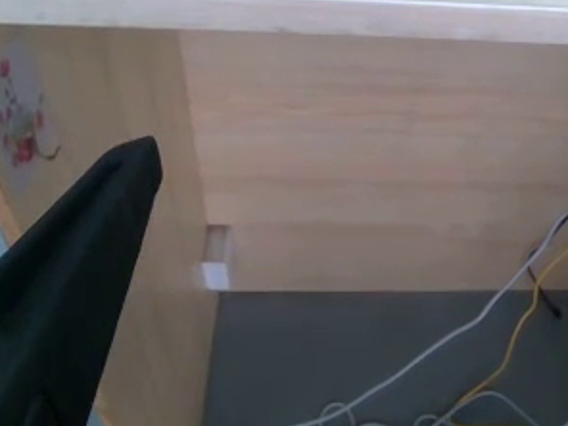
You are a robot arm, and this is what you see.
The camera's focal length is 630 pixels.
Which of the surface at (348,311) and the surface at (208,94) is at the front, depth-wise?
The surface at (208,94).
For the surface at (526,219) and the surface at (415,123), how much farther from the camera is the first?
About 17.0 centimeters.
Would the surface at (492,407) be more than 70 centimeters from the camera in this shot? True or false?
True.
